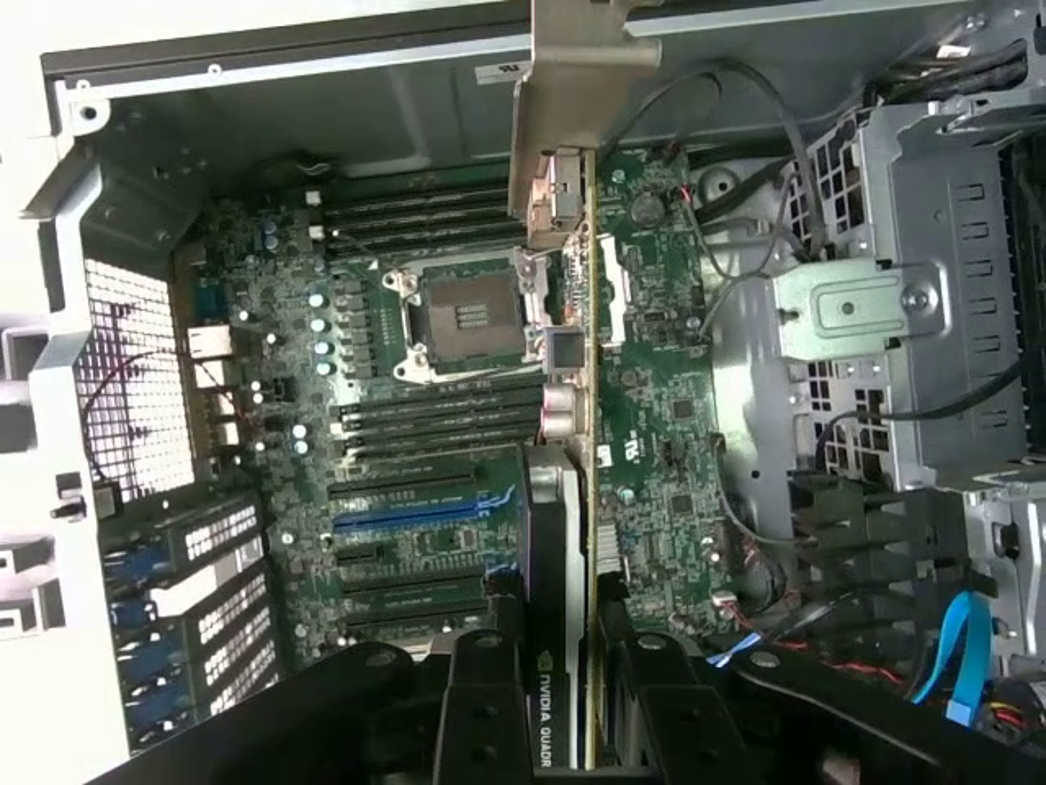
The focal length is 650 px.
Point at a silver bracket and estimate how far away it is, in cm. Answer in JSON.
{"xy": [844, 306], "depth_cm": 31.9}
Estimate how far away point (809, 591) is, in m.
0.347
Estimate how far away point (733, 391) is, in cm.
41.2
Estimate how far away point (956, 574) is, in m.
0.324
